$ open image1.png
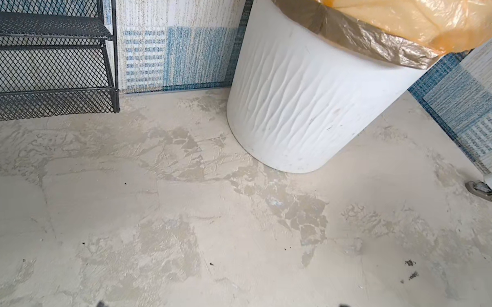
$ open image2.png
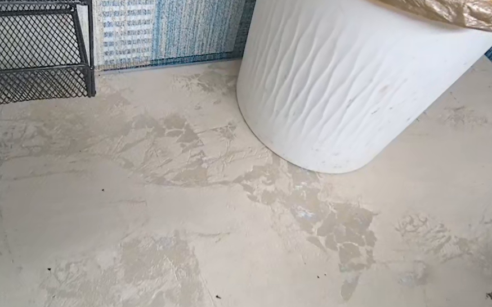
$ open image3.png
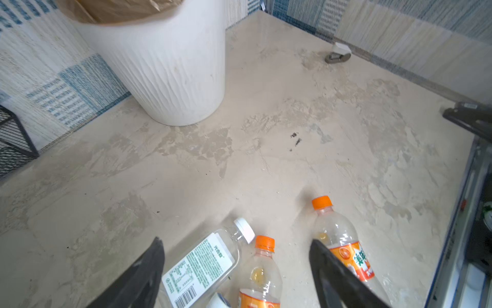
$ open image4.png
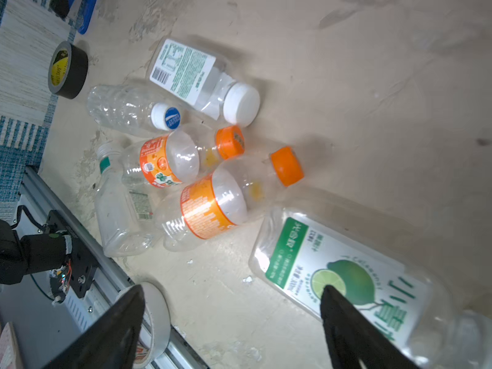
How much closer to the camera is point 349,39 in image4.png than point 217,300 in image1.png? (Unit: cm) 12.9 centimeters
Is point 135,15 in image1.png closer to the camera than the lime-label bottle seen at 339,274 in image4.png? no
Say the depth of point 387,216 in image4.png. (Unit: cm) 17.8 centimeters
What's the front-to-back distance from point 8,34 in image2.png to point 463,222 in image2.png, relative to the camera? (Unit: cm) 11.6 centimeters
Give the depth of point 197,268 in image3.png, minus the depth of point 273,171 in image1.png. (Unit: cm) -21.7 centimeters
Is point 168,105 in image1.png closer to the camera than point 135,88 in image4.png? no
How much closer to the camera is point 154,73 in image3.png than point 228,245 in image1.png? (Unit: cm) 9.2 centimeters
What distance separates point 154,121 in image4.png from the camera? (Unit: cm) 24.8 centimeters
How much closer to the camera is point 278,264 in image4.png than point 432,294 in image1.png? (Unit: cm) 26.7 centimeters
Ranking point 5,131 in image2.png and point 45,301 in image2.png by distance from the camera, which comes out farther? point 5,131 in image2.png
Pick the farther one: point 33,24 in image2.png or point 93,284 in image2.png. point 33,24 in image2.png
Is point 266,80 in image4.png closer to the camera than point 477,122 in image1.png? yes
